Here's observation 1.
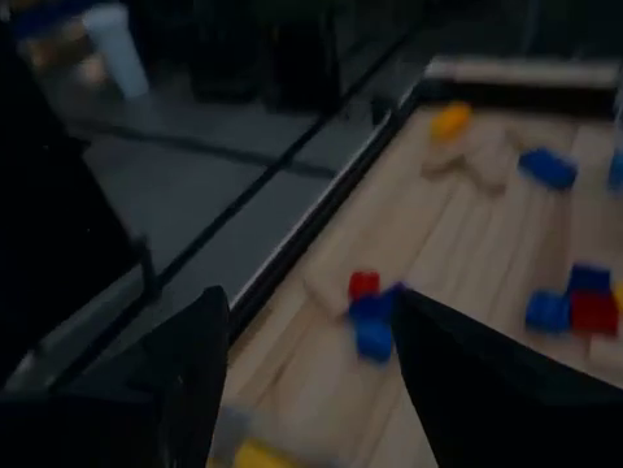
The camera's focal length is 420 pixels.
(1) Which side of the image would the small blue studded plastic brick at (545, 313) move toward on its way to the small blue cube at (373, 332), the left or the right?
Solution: left
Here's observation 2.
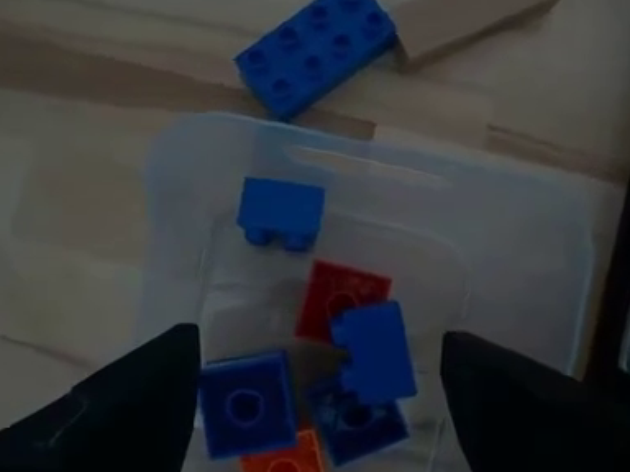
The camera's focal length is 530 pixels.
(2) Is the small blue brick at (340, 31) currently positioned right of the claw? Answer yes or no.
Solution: yes
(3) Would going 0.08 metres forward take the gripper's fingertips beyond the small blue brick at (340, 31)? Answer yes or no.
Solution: no
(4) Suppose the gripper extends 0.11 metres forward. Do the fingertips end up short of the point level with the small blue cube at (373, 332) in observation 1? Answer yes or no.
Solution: yes
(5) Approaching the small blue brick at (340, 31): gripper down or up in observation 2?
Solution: up
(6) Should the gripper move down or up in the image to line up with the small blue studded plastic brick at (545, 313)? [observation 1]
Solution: down
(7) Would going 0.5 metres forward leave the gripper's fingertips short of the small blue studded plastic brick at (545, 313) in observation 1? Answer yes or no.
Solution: no
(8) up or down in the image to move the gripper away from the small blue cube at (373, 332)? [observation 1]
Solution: up
